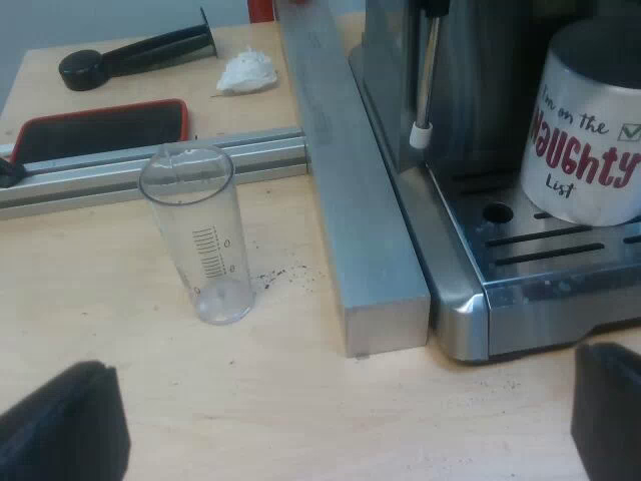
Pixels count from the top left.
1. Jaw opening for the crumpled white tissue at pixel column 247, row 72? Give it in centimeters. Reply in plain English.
The breadth of the crumpled white tissue at pixel column 247, row 72 is about 3.7 centimeters.
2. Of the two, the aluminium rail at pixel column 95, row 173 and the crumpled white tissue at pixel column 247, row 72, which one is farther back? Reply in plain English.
Comparing the aluminium rail at pixel column 95, row 173 with the crumpled white tissue at pixel column 247, row 72, the object at greater depth is the crumpled white tissue.
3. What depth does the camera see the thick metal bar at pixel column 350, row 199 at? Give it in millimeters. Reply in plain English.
From the lens, the thick metal bar at pixel column 350, row 199 is about 407 millimeters away.
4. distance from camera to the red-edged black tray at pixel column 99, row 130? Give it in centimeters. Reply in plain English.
The red-edged black tray at pixel column 99, row 130 sits 52.8 centimeters from the camera.
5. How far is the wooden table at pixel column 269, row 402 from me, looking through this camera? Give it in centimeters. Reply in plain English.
The distance between the lens and the wooden table at pixel column 269, row 402 is 35.7 centimeters.
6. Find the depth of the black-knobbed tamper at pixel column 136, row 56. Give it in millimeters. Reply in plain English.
The depth of the black-knobbed tamper at pixel column 136, row 56 is 606 millimeters.
